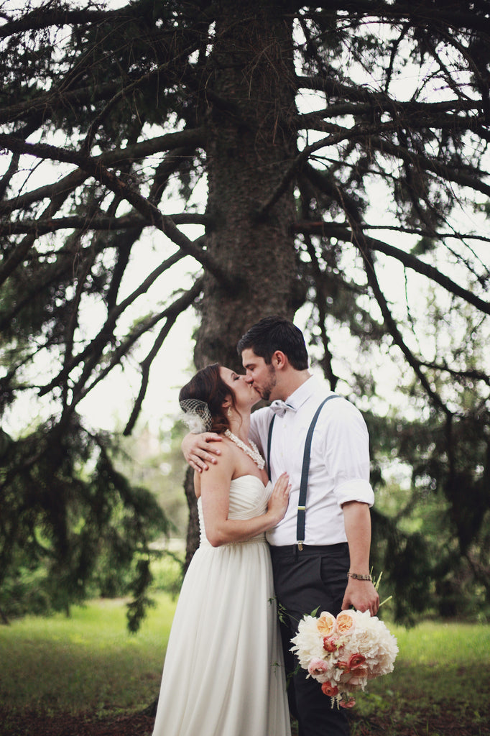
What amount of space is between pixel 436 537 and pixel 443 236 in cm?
654

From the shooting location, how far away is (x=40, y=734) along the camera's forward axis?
3844 millimetres

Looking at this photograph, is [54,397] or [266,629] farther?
[54,397]

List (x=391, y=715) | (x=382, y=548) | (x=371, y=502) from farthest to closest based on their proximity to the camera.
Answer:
1. (x=382, y=548)
2. (x=391, y=715)
3. (x=371, y=502)

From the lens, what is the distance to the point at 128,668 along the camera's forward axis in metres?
5.95

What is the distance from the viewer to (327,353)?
14.6 ft

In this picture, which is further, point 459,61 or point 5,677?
point 5,677

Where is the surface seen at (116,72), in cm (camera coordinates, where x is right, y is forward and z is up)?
(-70, 328, 162)

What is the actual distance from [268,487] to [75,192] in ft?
7.14

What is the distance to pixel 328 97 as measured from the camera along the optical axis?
3512 mm

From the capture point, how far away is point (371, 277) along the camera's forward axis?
3.66 m

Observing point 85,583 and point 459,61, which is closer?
point 459,61

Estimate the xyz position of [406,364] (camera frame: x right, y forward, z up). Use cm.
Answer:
(152, 564, 3)

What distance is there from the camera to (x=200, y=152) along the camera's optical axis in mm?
4492

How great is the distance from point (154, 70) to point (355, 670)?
2603 mm

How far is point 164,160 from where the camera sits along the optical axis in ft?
11.5

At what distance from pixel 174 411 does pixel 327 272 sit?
911 cm

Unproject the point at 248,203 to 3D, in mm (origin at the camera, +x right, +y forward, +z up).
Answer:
(26, 3910, 1074)

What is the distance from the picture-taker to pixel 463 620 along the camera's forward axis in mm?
9484

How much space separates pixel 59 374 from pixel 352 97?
2.69 m

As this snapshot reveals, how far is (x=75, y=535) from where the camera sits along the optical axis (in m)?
5.60

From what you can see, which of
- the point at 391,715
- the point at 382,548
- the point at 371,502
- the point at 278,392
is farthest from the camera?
the point at 382,548

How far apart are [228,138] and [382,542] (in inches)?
142
